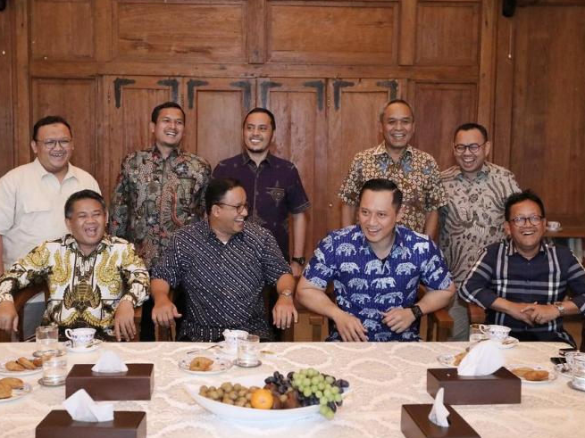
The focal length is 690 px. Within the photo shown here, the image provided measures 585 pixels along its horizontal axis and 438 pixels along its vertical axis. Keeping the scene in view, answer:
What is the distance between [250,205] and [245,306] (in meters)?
1.16

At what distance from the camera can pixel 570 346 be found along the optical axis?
2632 millimetres

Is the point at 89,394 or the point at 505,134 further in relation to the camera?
the point at 505,134

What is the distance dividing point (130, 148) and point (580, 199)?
3921mm

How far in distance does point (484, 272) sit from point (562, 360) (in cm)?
97

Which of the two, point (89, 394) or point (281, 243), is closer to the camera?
point (89, 394)

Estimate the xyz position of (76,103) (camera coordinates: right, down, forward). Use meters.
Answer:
(-1.83, -0.98, 5.78)

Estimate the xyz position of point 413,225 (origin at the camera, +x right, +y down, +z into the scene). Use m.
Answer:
(0.72, 0.04, 4.11)

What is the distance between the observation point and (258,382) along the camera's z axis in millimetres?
2028

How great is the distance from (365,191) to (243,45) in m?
3.15

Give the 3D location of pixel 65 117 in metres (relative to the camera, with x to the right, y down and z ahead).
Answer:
(-1.92, -0.86, 5.78)

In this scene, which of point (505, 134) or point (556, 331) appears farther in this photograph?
point (505, 134)

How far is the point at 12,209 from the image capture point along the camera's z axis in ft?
11.8

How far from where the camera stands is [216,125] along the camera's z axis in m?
5.89

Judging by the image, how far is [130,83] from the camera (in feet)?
18.8

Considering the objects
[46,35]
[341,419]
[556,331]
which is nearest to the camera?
[341,419]

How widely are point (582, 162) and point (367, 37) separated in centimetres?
217

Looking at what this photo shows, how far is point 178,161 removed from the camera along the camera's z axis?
411 centimetres

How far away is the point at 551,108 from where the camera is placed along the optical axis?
5.99m

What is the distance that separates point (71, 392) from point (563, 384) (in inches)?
58.8

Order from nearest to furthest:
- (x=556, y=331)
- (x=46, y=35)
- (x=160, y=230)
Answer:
(x=556, y=331) < (x=160, y=230) < (x=46, y=35)

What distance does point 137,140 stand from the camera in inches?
229

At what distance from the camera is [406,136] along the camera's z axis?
13.4 ft
